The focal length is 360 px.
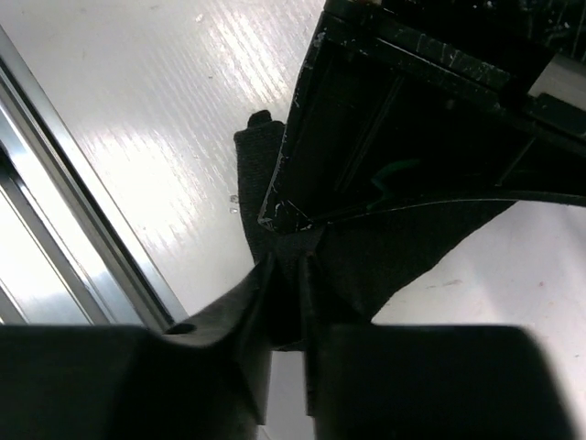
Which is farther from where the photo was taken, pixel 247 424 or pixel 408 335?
pixel 247 424

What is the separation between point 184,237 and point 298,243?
0.173 feet

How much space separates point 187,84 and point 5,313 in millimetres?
124

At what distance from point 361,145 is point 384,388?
9.0cm

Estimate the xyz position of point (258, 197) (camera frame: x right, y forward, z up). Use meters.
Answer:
(-0.017, 0.149, 0.009)

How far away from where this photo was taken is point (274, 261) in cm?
13.9

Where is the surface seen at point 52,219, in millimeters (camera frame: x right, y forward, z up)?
(-105, 151, -1)

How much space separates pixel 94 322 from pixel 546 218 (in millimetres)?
223

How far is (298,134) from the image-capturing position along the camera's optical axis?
4.56 inches

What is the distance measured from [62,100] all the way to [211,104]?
6.2 cm

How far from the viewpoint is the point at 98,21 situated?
0.501 feet

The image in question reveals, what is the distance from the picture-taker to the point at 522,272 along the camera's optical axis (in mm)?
183

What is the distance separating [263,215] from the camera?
14.4 cm

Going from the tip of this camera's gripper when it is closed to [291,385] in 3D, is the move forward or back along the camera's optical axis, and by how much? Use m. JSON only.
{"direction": "forward", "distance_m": 0.020}

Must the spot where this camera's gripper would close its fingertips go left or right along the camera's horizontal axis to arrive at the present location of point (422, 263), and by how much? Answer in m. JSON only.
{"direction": "right", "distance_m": 0.058}

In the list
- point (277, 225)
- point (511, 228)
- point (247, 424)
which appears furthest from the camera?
point (511, 228)

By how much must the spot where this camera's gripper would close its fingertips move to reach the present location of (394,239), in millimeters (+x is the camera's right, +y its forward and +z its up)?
(45, 3, 9)

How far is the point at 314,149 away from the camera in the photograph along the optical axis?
0.119 meters

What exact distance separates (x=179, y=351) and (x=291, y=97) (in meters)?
0.142

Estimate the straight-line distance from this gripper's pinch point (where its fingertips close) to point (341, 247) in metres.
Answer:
0.023

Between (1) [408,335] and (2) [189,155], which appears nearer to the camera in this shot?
(1) [408,335]

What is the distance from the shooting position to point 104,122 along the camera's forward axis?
154 millimetres

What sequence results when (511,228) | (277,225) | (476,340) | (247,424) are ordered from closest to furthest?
(476,340) < (247,424) < (277,225) < (511,228)

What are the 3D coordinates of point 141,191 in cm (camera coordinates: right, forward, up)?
(-7.0, 15.7, 1.2)

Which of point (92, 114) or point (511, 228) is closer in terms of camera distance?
point (92, 114)

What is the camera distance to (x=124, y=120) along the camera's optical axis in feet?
0.509

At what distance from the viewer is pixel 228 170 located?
0.531ft
